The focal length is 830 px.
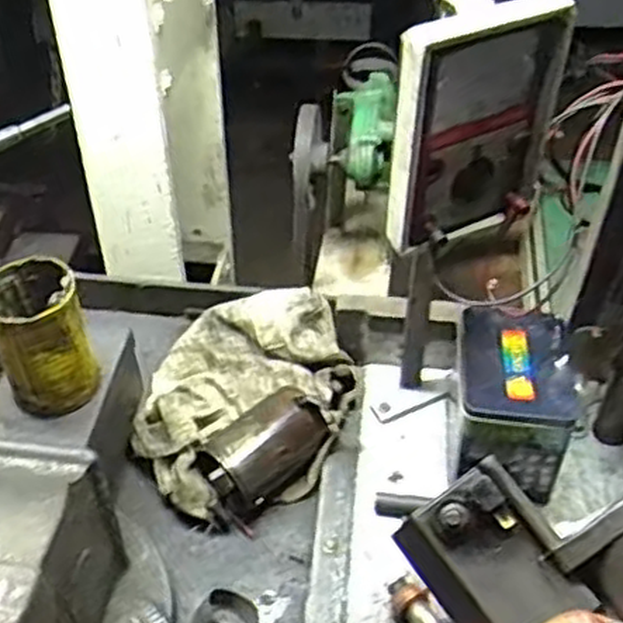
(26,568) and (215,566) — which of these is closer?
(26,568)

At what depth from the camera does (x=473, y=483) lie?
43.4 centimetres

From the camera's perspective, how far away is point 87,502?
24.25 inches

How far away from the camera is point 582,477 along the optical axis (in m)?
0.81

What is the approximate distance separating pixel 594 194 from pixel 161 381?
46.5 cm

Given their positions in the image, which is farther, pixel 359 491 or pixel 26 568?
pixel 359 491

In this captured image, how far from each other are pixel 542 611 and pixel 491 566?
0.03 metres

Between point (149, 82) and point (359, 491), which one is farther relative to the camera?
point (149, 82)

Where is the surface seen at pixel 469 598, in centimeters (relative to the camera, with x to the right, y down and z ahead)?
(8.1, 14.8, 43.2)

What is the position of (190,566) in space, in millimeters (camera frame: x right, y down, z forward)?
(-113, 237, 765)

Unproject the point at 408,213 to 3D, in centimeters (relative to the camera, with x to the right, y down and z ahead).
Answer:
(7.3, -7.4, 63.4)

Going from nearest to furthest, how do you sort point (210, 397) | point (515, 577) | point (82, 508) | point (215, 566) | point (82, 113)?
point (515, 577), point (82, 508), point (215, 566), point (210, 397), point (82, 113)

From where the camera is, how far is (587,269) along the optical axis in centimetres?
78.4

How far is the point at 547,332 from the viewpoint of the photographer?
30.31 inches

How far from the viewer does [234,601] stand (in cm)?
72.5

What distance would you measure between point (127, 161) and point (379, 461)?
478 mm

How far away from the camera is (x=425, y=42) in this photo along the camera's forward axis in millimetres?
542

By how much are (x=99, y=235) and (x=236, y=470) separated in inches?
18.21

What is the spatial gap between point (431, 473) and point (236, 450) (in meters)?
0.19

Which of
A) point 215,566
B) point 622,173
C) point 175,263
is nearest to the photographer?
point 622,173

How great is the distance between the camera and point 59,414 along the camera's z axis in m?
0.69

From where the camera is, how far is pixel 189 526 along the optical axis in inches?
31.33

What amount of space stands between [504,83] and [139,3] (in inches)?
16.96
